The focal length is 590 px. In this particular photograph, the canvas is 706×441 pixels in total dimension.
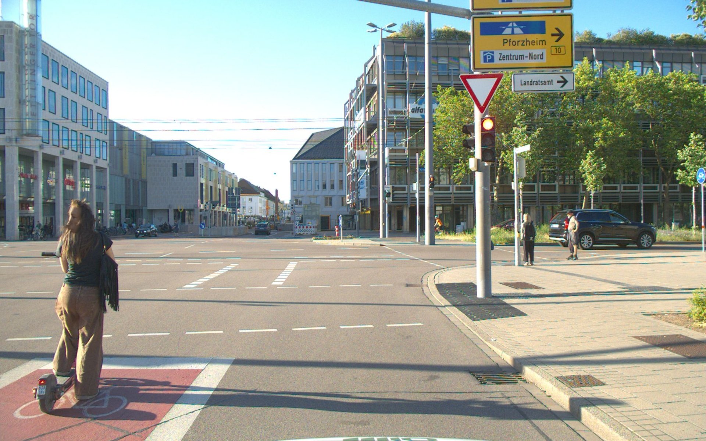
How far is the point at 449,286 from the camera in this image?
13.3 metres

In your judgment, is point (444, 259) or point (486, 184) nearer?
point (444, 259)

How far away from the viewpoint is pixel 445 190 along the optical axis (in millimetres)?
66418

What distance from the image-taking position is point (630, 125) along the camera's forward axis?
5896cm

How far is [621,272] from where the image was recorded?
15208 millimetres

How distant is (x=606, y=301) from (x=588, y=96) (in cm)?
5186

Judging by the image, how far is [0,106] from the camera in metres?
60.1

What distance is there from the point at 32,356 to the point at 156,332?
1675 mm

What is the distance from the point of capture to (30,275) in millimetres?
15781

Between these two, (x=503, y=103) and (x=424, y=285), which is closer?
(x=424, y=285)

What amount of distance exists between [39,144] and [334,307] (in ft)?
216

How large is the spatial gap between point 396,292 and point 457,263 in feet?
26.5

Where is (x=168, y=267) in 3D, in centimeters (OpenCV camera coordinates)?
(-586, 149, 1832)

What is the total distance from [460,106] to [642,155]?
28237mm

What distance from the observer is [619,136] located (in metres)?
54.1

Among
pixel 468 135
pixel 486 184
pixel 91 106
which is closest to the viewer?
pixel 468 135

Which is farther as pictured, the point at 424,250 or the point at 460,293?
the point at 424,250

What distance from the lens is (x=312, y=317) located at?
9.01 m

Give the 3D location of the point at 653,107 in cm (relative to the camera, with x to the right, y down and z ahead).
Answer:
(2793, -989, 5617)

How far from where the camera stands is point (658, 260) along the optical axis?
63.2ft

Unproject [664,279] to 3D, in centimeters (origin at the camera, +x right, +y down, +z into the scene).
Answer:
(682, 134, 1326)

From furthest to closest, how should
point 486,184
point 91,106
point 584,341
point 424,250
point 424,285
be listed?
point 91,106
point 486,184
point 424,250
point 424,285
point 584,341

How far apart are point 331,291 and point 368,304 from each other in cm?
206
